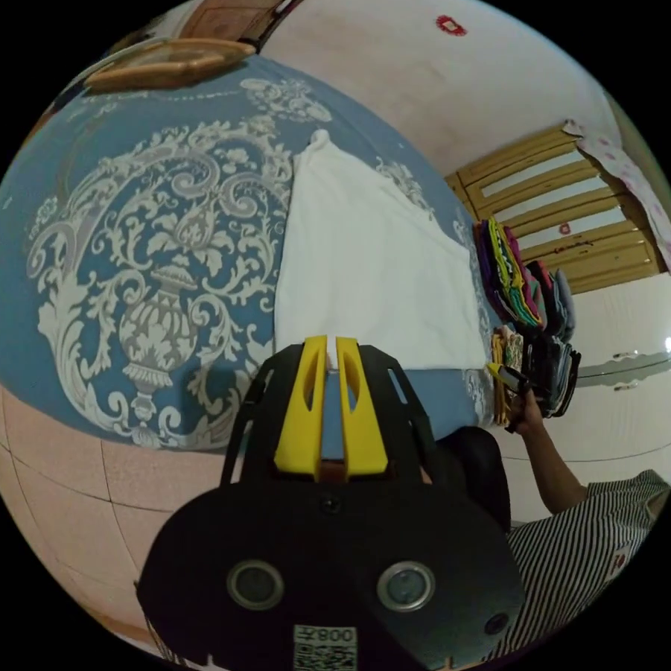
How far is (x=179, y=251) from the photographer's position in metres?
0.225

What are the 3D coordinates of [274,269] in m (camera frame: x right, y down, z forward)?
(-0.094, -0.103, 0.307)

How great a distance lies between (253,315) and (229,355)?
0.213ft

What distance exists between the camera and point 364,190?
1.530ft

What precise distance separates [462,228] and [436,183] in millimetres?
288

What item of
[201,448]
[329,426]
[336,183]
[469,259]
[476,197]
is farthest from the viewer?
[476,197]

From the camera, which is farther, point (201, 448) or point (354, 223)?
point (354, 223)

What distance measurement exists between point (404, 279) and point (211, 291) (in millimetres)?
421

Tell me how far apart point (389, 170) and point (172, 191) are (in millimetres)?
691

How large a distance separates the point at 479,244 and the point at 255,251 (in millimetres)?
1337

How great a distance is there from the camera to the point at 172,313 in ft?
0.691

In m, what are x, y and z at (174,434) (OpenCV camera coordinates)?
(-0.191, 0.115, 0.185)

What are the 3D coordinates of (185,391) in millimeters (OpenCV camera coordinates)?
(-176, 63, 202)

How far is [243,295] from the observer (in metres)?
0.273

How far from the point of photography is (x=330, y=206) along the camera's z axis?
0.387 m

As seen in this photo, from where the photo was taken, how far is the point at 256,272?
0.288 m

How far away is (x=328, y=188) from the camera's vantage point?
0.392 meters

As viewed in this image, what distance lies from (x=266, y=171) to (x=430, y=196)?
30.82 inches

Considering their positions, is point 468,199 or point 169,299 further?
point 468,199

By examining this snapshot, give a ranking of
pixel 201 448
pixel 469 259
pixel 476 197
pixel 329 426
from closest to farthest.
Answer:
pixel 201 448, pixel 329 426, pixel 469 259, pixel 476 197

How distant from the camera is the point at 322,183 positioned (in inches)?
15.14

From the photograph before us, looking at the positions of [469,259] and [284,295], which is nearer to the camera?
[284,295]

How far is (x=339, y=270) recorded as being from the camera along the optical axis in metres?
0.374
